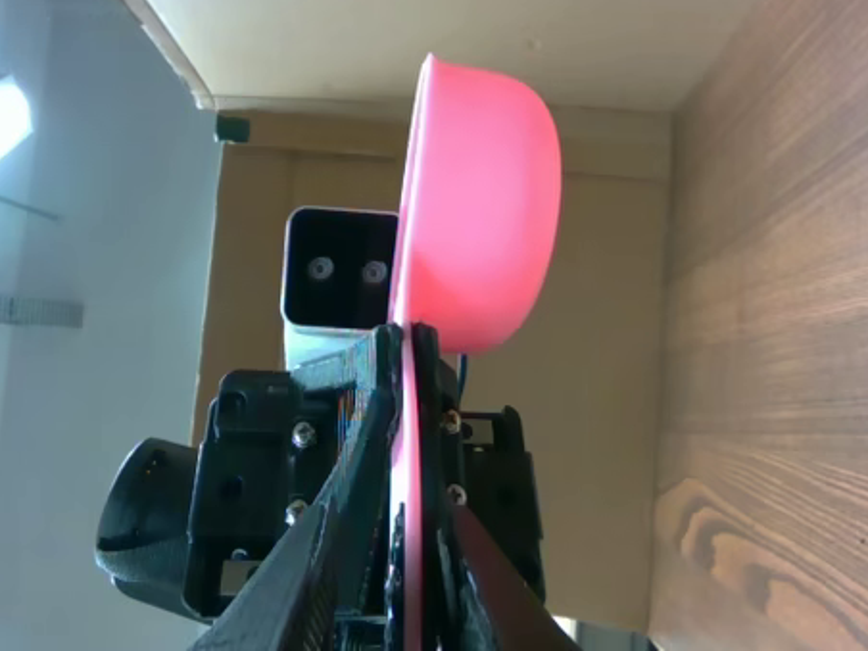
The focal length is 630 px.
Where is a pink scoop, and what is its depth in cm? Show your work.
Pixel: (482, 168)
Edge pixels: (459, 352), (498, 74)
Apparent span = √((498 − 459)² + (352 − 74)²) = 281 px
Physical span ≈ 6.5 cm
Distance from the camera = focal length × physical span ÷ apparent span = 630 × 6.5 ÷ 281 = 14.6 cm
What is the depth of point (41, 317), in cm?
249.0
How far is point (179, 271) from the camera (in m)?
2.438
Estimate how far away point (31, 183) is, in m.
2.516
